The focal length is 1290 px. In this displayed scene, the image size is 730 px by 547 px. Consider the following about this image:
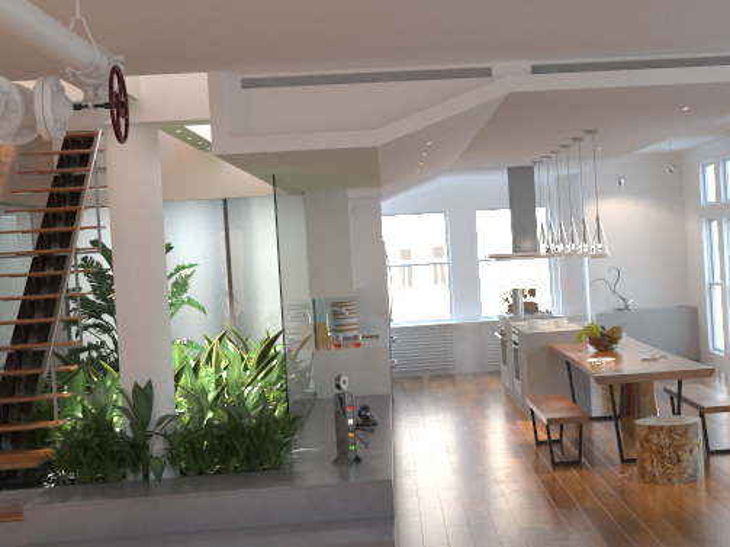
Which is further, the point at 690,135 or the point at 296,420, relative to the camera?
the point at 690,135

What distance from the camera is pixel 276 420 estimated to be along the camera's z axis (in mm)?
8723

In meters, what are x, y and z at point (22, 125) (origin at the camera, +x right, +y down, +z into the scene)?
(-1.14, -0.50, 4.48)

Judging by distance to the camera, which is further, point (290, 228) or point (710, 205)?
point (710, 205)

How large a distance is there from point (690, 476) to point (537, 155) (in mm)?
4765

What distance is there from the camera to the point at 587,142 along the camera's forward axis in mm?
11119

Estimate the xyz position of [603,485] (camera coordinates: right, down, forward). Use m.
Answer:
(1.63, 1.45, 8.71)

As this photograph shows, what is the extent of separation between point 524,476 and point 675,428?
4.10ft

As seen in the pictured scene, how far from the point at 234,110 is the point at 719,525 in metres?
3.61

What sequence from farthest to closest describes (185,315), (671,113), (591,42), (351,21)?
(185,315) → (671,113) → (591,42) → (351,21)

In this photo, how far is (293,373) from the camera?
9544 millimetres

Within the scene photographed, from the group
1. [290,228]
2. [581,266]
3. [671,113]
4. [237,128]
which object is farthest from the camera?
[581,266]

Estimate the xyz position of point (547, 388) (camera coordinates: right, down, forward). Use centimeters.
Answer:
(172, 108, 1206)

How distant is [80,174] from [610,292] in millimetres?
7706

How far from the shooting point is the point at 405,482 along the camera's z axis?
940cm

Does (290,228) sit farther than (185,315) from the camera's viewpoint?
No

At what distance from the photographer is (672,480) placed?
8561 millimetres

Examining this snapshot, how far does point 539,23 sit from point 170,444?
3774 millimetres

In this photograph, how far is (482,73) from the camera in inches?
281

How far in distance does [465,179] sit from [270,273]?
4679mm

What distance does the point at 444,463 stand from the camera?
33.0 feet

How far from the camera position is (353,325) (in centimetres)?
1360

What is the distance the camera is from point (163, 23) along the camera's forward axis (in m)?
5.50
